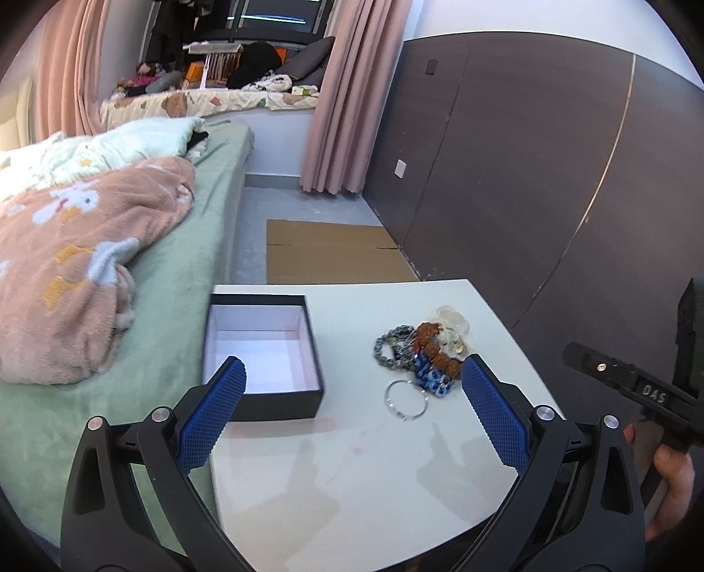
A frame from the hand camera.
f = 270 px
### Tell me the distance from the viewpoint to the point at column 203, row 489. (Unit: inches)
It's 6.2 inches away.

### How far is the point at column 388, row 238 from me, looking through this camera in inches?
59.4 inches from the camera.

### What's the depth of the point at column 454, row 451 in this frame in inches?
About 9.4 inches.

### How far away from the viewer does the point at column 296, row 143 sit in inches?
Roughly 61.9 inches from the viewpoint.

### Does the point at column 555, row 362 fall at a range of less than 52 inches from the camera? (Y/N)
Y

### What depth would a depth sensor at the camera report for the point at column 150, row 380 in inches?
Maybe 8.5 inches.

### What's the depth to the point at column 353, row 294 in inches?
15.8 inches.

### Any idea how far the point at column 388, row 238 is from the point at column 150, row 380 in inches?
Looks like 55.3 inches.

